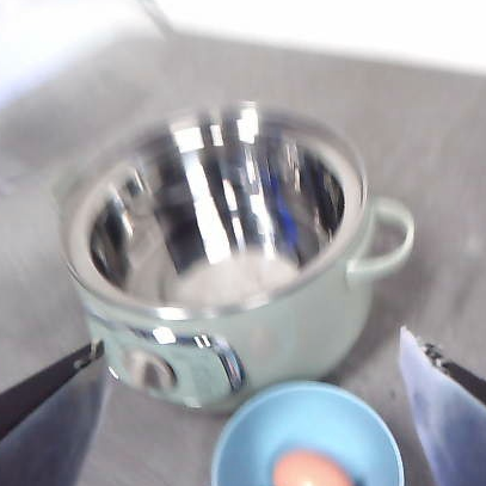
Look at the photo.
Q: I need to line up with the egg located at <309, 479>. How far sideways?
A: Right by 0.034 metres
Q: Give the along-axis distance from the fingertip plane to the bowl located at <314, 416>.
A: 0.204 metres
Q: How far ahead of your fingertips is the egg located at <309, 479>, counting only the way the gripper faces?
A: 0.159 metres
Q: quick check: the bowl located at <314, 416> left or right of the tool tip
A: Right
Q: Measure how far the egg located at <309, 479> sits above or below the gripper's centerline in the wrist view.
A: Down by 0.195 metres
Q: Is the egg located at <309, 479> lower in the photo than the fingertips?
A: Yes
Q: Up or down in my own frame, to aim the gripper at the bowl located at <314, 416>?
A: Down
